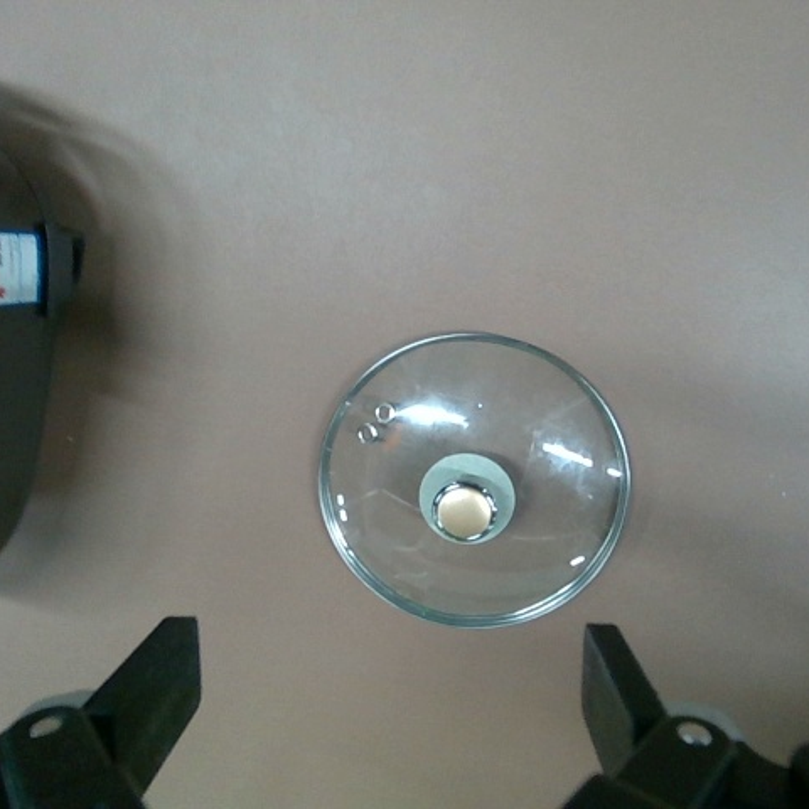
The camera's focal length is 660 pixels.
Query: Estimate the lid located at 474,467's real width, not how big it looks in the image. (in millimeters)
Result: 244
Query: what is distance of the lid located at 474,467 to the camera
(in millimeters)
Result: 483
